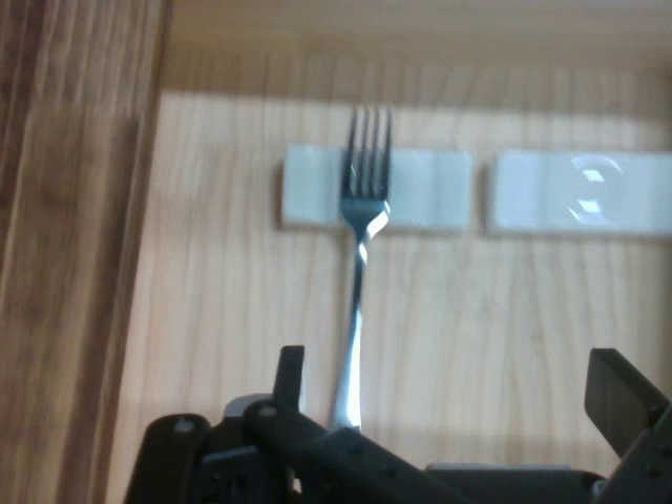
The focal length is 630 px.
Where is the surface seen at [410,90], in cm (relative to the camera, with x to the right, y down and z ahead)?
(4.4, -9.7, 38.5)

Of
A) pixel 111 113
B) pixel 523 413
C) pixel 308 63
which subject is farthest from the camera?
pixel 308 63

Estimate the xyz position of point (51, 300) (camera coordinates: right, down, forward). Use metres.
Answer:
(-0.116, 0.020, 0.261)

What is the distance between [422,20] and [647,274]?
0.633 feet

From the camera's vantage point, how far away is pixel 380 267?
1.210ft

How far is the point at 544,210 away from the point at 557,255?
2.9 cm

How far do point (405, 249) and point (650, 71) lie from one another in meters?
0.179

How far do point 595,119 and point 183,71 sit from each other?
9.85 inches

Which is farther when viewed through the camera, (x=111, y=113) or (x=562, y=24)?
(x=562, y=24)

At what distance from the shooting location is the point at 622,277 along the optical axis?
36.0 cm

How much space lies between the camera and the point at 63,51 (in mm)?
266

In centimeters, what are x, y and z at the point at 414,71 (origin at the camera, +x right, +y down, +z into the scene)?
(4.7, -10.9, 38.6)

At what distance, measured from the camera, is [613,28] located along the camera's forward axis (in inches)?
14.65

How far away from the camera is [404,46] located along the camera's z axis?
0.387 meters

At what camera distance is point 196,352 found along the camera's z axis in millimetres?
367

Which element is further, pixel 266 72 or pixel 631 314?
pixel 266 72

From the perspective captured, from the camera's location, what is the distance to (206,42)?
0.395 m

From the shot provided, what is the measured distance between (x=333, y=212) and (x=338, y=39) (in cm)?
11.1

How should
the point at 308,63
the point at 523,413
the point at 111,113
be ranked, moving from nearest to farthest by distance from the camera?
the point at 111,113, the point at 523,413, the point at 308,63

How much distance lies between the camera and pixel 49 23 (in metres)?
0.266

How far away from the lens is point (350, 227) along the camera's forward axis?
35.6 centimetres

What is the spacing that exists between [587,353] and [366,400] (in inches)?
4.91

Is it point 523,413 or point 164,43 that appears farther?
point 523,413
